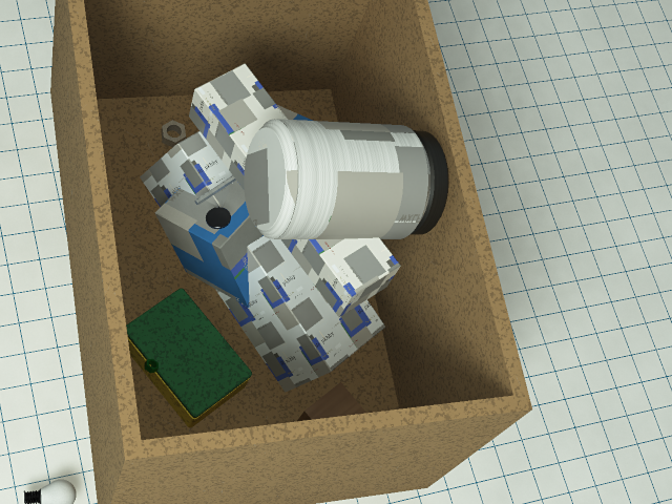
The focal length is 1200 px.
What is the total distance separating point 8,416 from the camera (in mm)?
909

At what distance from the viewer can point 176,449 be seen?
70.6 cm

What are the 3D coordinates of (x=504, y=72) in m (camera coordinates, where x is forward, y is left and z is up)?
(1.154, -0.161, 0.171)

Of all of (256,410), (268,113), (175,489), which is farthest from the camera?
(256,410)

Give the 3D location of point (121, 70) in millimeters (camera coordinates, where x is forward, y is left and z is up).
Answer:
(1000, 179, 151)

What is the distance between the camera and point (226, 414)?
948 millimetres

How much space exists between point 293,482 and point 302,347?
10.5 centimetres

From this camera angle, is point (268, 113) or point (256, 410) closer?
point (268, 113)

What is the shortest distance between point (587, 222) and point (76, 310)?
0.469 meters

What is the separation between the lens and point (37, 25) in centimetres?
105.3

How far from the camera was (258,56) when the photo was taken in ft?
3.346

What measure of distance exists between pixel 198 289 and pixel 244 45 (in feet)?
0.676

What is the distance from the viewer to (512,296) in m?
1.056

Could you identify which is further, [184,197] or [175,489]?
[184,197]

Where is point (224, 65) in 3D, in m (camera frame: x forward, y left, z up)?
(1.023, 0.095, 0.159)

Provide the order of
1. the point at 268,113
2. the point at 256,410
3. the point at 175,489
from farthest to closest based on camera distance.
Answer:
the point at 256,410 > the point at 268,113 > the point at 175,489

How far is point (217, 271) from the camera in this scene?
0.900 m

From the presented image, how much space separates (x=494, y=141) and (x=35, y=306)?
445mm

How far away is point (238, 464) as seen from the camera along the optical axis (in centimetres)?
76.2

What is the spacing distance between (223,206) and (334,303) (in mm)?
113

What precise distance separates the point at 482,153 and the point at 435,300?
26.1cm

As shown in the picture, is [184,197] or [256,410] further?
[256,410]

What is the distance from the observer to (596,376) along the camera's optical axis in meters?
1.044
